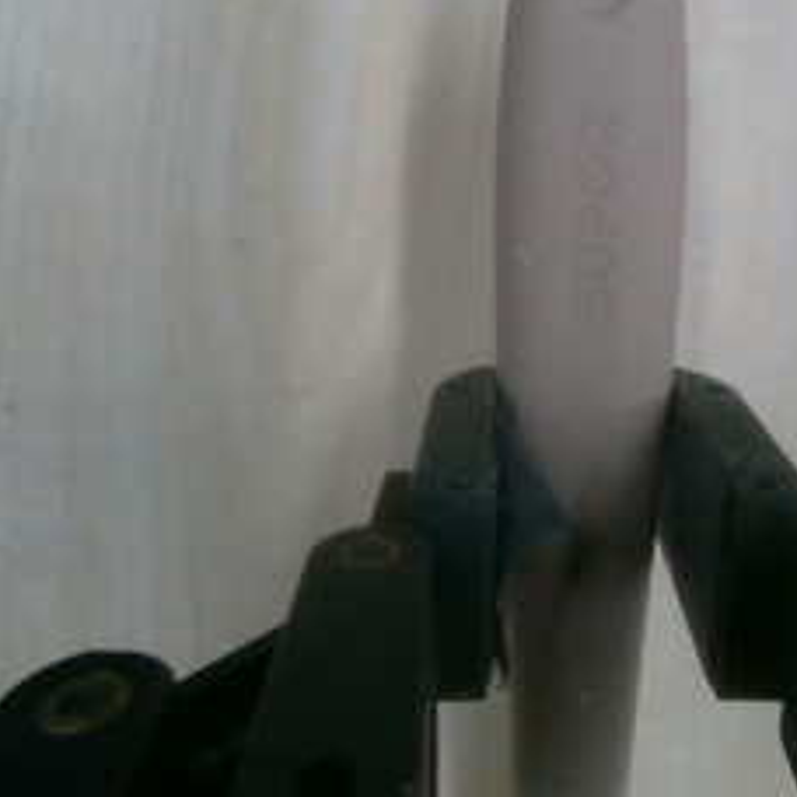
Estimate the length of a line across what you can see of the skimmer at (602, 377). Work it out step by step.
Physical span ~ 2.1 cm
Endpoints: (498, 377), (672, 377)
Span in pixels = 672 - 498 = 174 px
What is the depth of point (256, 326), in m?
0.13
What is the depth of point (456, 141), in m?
0.13
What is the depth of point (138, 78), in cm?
12.1
